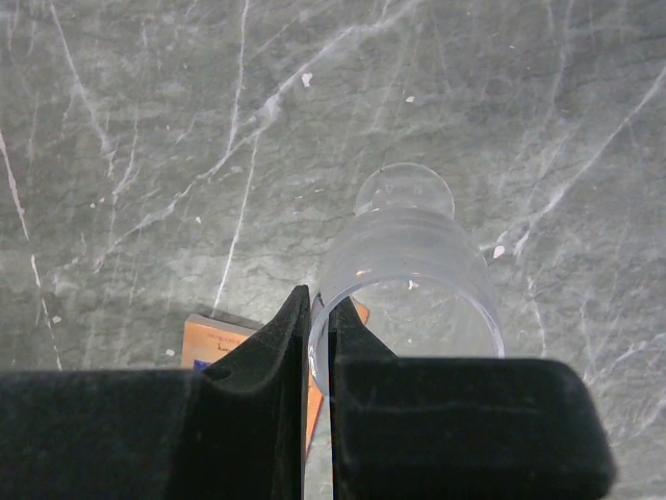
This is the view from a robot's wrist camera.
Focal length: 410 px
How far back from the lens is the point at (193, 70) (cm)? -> Around 30.3 cm.
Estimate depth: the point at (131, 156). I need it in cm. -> Close to 32.7 cm.
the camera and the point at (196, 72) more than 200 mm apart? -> yes
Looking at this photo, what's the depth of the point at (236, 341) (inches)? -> It's 13.7 in away.
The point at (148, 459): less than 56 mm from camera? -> yes
